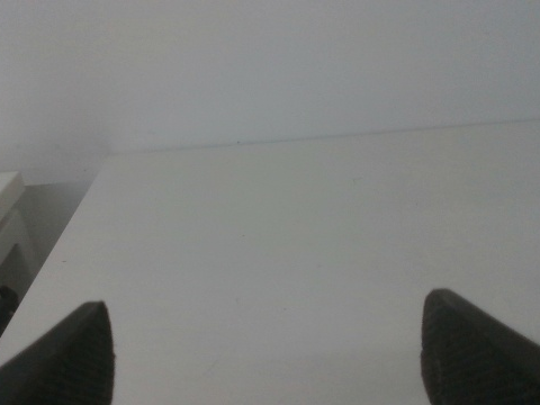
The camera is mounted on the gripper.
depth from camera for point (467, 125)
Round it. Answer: The camera sees point (467, 125) at a depth of 62 cm.
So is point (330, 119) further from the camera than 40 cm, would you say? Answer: yes
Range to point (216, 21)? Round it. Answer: The camera depth at point (216, 21) is 56 cm.
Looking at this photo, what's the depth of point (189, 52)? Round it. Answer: From the look of it, point (189, 52) is 57 cm from the camera.
